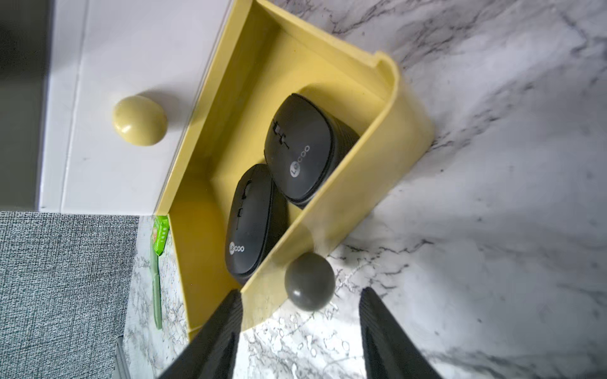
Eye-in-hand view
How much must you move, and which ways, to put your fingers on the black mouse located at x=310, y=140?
Right by 0.7 cm; up by 5.4 cm; forward by 6.0 cm
